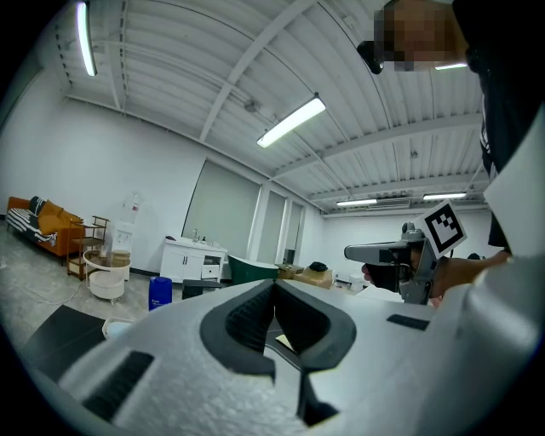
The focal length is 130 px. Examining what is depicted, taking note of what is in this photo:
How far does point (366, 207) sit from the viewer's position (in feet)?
12.933

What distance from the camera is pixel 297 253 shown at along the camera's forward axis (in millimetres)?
4425

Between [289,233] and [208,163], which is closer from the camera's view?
[208,163]

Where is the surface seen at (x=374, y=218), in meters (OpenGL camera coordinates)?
(3.604, -0.054, -3.866)

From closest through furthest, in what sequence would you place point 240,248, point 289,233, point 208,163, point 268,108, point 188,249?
point 268,108
point 188,249
point 208,163
point 240,248
point 289,233

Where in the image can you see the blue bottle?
[159,292]

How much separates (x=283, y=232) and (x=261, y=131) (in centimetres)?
282.9

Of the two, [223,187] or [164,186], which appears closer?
[164,186]

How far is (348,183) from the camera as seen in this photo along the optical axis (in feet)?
10.356

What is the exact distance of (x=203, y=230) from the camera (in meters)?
2.554

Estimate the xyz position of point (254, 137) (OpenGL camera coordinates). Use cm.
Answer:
(-36.3, 157.7, -229.9)

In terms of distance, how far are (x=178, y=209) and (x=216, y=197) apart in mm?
872

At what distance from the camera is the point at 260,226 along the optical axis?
335.6 centimetres

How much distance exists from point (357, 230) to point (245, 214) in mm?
3977

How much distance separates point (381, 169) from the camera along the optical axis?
2269 millimetres

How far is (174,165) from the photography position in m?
2.123

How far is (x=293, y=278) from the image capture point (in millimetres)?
2873

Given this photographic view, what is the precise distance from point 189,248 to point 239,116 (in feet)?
7.662
